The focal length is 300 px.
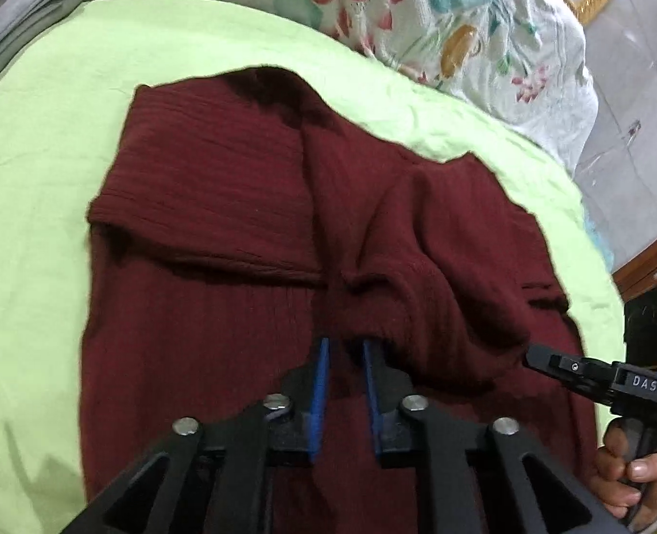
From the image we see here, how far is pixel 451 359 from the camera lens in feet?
0.47

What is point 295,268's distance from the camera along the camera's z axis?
0.525 feet

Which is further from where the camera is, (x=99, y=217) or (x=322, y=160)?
(x=322, y=160)

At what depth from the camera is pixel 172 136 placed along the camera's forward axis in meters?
0.16

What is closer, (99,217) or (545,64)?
(99,217)

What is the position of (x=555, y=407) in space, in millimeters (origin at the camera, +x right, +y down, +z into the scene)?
(198, 125, 185)

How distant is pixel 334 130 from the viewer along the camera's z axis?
0.22 meters

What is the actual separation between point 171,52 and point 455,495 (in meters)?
0.36

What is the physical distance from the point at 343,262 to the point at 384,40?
1.437 feet

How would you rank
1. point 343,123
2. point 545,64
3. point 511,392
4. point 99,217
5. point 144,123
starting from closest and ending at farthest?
point 99,217
point 144,123
point 511,392
point 343,123
point 545,64

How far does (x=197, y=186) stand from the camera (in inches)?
6.10

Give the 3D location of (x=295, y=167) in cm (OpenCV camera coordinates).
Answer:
(-2.3, -6.6, 19.3)

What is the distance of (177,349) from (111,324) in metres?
0.04

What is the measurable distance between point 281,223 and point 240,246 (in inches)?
1.15

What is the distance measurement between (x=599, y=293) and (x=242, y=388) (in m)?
0.65

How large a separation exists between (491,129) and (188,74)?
1.813ft

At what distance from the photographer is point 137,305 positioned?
0.12 metres

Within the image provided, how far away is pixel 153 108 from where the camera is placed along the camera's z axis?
165mm

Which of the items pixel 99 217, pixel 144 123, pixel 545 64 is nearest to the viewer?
pixel 99 217

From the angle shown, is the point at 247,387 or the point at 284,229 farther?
the point at 284,229

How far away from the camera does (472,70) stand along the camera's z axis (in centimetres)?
44.4

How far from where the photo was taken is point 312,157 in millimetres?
196

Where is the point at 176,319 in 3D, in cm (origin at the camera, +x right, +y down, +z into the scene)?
(-7.2, 2.5, 12.7)
